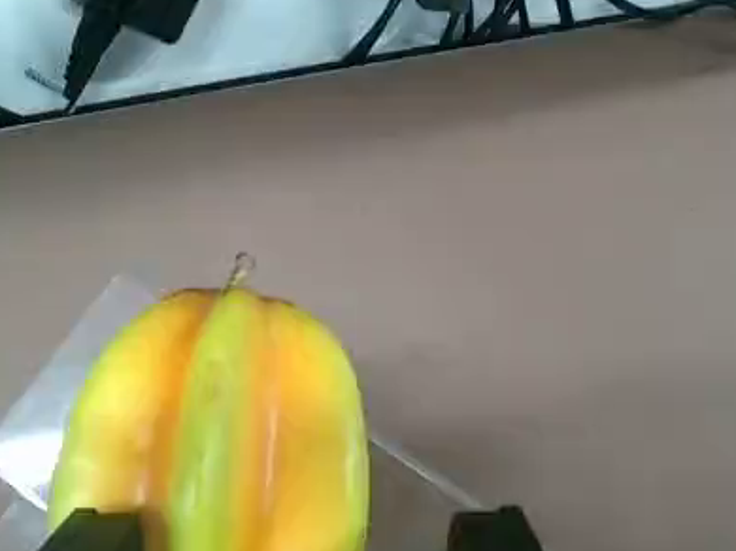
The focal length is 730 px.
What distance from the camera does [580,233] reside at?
1.281 ft

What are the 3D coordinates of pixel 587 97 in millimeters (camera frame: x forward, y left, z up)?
(405, -120, 97)

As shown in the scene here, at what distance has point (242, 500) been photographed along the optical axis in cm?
15.7

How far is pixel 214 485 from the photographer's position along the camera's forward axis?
15.3cm

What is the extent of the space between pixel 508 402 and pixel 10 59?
0.327 m

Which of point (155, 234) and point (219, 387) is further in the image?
point (155, 234)

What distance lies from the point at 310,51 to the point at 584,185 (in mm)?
166

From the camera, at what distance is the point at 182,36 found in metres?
0.403

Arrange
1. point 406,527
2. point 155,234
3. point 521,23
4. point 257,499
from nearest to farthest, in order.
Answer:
point 257,499 < point 406,527 < point 155,234 < point 521,23

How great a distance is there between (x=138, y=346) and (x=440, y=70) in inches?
11.04

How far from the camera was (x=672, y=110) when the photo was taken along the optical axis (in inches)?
15.98

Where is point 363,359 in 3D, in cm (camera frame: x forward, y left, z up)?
(37.4, 0.3, -4.3)

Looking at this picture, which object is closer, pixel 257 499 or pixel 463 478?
pixel 257 499

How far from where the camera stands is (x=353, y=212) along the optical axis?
388 mm

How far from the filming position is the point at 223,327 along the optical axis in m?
0.171

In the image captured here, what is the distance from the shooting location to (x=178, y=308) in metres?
0.181

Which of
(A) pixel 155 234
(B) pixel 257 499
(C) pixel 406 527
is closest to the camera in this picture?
(B) pixel 257 499

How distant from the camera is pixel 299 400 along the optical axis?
173 millimetres

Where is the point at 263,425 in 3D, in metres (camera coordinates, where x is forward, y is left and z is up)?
(0.165, 0.024, -0.034)

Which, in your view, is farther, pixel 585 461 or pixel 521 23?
pixel 521 23

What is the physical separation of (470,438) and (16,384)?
0.763 feet

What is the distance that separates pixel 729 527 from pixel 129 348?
32.4cm

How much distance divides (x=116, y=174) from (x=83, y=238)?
38mm
